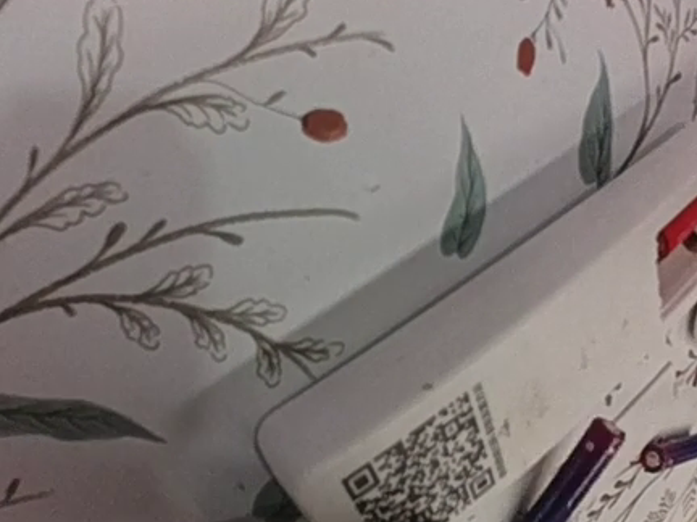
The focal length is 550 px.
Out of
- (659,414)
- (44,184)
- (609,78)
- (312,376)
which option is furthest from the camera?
(659,414)

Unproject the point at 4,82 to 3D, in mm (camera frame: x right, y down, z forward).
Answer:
(-47, -24, 63)

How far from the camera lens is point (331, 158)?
8.9cm

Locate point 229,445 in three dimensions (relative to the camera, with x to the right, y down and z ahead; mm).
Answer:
(-21, 32, 90)

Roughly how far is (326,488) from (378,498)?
0.010 m

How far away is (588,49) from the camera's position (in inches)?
4.52

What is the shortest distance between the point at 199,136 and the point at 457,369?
5.4cm

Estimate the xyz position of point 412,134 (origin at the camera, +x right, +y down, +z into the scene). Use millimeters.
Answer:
(11, -23, 96)

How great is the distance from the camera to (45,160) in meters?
0.068

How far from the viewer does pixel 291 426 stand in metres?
0.085

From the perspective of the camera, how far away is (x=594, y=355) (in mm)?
101

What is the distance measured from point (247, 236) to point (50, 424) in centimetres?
4.3

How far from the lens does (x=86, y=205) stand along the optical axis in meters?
0.072

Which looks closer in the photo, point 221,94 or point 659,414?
point 221,94

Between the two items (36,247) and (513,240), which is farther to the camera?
(513,240)

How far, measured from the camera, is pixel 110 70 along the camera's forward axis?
0.070 m

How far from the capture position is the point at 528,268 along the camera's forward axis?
0.331 feet

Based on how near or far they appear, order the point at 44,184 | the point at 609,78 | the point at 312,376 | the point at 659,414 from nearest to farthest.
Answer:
1. the point at 44,184
2. the point at 312,376
3. the point at 609,78
4. the point at 659,414

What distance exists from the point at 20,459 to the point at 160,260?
0.040m

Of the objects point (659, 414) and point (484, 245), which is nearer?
point (484, 245)

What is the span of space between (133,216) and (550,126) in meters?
0.087

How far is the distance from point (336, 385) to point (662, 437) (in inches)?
5.92

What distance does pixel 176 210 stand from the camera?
0.259ft
